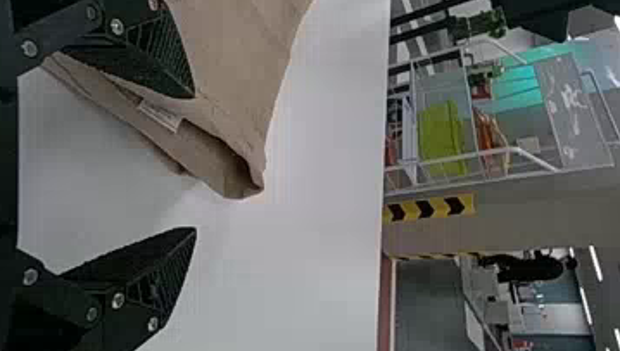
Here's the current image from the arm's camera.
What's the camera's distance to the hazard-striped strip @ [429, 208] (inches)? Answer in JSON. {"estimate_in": 94.2}
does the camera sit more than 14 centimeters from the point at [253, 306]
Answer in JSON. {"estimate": true}
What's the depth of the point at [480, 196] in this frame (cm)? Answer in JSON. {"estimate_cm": 224.3}
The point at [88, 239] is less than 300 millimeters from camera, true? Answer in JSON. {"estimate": true}
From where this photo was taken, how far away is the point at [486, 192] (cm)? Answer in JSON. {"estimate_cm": 223.7}
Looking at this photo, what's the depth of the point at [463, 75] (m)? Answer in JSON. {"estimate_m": 2.004}
